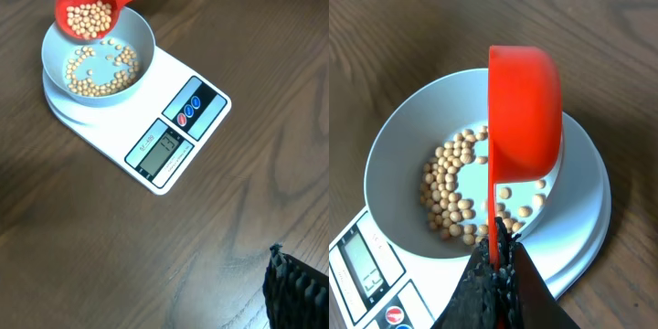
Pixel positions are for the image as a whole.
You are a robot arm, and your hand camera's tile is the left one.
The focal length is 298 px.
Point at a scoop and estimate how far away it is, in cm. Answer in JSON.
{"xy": [88, 16], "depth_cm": 31.5}
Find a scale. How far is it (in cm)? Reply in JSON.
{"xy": [162, 137], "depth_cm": 34.7}
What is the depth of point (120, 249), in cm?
33.1
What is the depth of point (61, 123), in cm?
37.6
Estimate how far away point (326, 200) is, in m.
0.34
